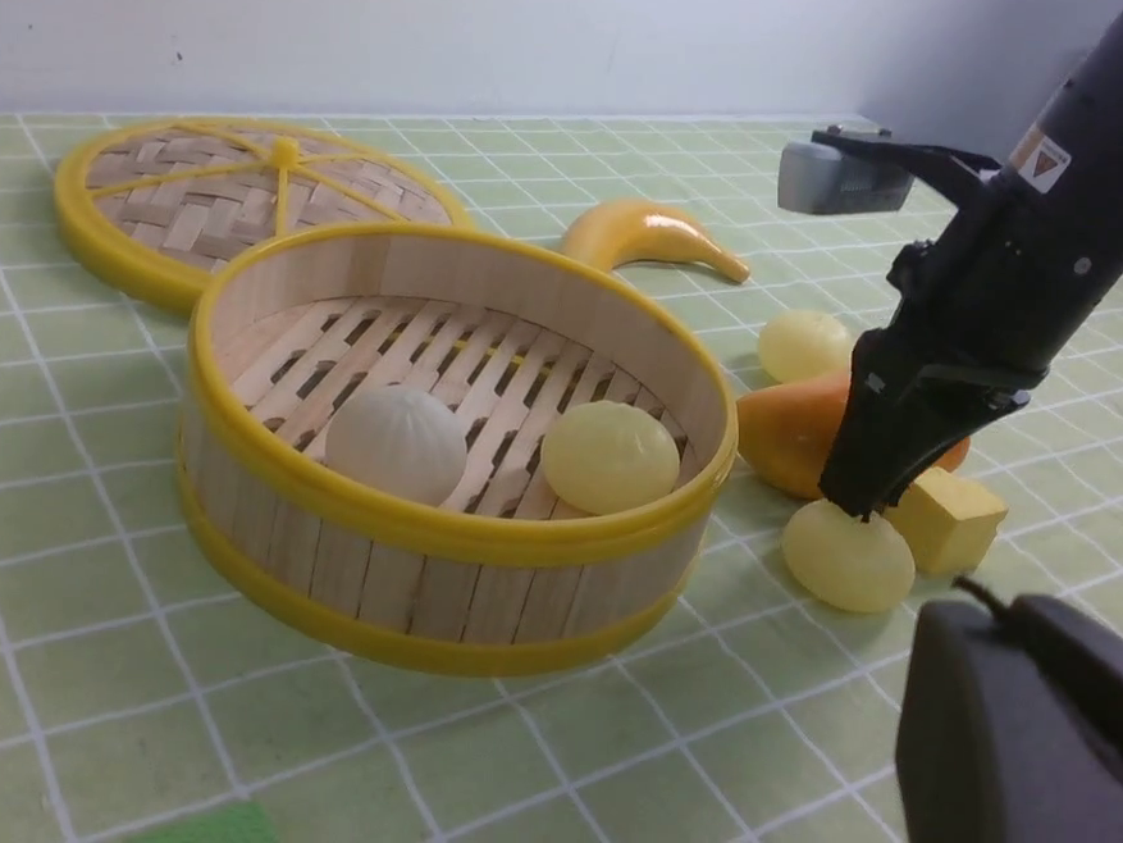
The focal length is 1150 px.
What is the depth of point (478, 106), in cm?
87.6
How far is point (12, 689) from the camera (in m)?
0.354
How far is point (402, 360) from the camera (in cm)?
50.4
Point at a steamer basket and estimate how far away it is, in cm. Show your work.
Position in the image: (497, 584)
Opposite edges: (183, 407), (716, 496)
Size in the image = sqrt((716 - 183)**2 + (496 - 407)**2) = 540 px
Physical size ~ 19.6 cm
Depth = focal length * physical size / size in the image = 1150 * 19.6 / 540 = 41.7 cm
